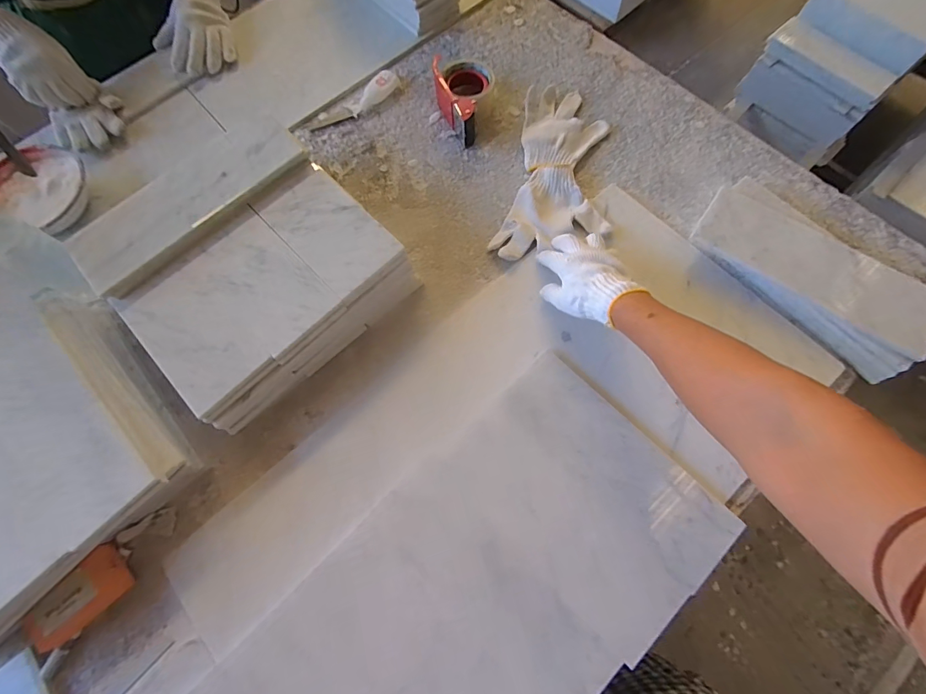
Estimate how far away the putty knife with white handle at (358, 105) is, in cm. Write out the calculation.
Opposite edges: (310, 131), (394, 71)
Physical size ≈ 17.2 cm
Size in the image = sqrt((394 - 310)^2 + (131 - 71)^2) = 103 px
Focal length ≈ 410 px
Distance = focal length * physical size / size in the image = 410 * 17.2 / 103 = 68.5 cm
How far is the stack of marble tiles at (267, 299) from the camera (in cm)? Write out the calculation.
Opposite edges: (165, 377), (375, 218)
Physical size ≈ 34.2 cm
Size in the image = sqrt((375 - 165)^2 + (377 - 218)^2) = 263 px
Distance = focal length * physical size / size in the image = 410 * 34.2 / 263 = 53.3 cm
